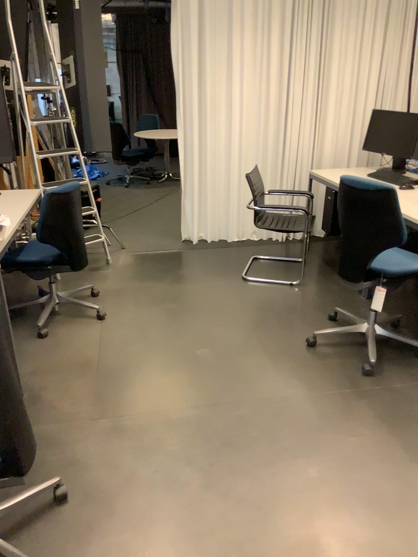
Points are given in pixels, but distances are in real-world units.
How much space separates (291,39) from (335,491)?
3.65m

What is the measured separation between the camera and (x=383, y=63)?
4.20 m

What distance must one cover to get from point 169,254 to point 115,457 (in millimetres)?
2520

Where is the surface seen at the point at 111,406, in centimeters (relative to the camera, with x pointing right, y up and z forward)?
(-48, -67, 229)

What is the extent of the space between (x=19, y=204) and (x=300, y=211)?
2243 millimetres

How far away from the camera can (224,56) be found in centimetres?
399

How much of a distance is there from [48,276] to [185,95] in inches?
81.3

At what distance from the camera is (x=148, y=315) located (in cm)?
319

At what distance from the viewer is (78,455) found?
6.53 ft

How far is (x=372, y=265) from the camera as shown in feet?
8.13

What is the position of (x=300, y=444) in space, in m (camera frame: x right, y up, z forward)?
(0.41, -0.76, 2.05)

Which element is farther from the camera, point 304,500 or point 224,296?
point 224,296

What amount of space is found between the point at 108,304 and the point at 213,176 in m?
1.76

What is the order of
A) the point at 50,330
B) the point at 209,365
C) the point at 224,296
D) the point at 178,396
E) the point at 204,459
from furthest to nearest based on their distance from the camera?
the point at 224,296 → the point at 50,330 → the point at 209,365 → the point at 178,396 → the point at 204,459

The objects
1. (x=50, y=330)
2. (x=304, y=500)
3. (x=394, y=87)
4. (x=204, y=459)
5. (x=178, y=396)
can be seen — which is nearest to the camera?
(x=304, y=500)

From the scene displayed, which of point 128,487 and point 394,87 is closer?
point 128,487

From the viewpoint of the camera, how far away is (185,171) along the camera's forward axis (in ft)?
14.4

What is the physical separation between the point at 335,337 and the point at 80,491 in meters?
1.73

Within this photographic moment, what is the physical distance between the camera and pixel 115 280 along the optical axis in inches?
147

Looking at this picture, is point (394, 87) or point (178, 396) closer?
point (178, 396)

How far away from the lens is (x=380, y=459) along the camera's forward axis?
6.41 ft

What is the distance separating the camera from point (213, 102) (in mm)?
4137

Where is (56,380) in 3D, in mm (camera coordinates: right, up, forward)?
(-819, -586, 2494)
